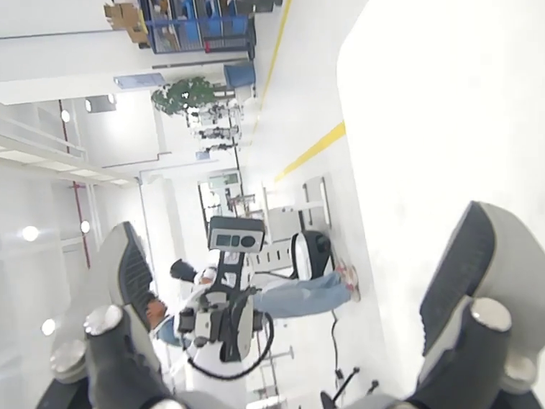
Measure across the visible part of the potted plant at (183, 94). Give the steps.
Real span ≈ 101.5 cm
Edge pixels: (154, 104), (213, 86)
Span in the image = sqrt((213 - 154)^2 + (104 - 86)^2) = 62 px
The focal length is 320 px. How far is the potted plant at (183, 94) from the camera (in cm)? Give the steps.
Distance = focal length * real span / span in the image = 320 * 101.5 / 62 = 523.9 cm
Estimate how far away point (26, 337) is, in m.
4.390
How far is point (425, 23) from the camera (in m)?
0.343
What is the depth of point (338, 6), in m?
2.072
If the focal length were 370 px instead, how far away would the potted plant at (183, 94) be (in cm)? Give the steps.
Distance = focal length * real span / span in the image = 370 * 101.5 / 62 = 605.7 cm
